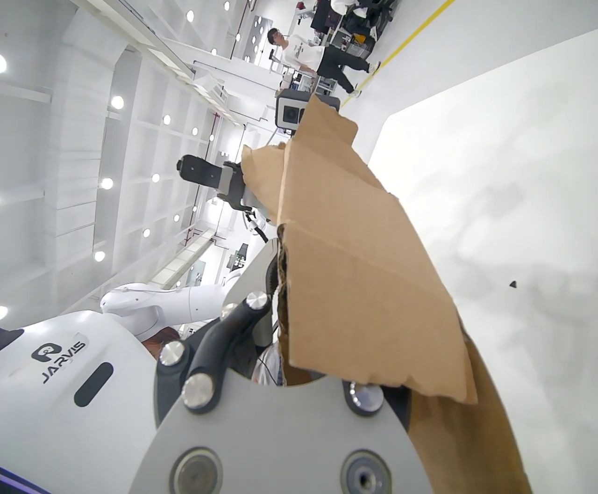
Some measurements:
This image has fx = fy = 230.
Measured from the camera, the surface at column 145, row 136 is 4287 mm away.
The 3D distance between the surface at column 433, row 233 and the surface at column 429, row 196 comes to 73 mm.
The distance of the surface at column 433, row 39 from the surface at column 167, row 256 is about 6590 mm.
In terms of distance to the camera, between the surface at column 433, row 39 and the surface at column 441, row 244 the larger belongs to the surface at column 433, row 39.
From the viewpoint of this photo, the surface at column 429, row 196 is 376 mm away.
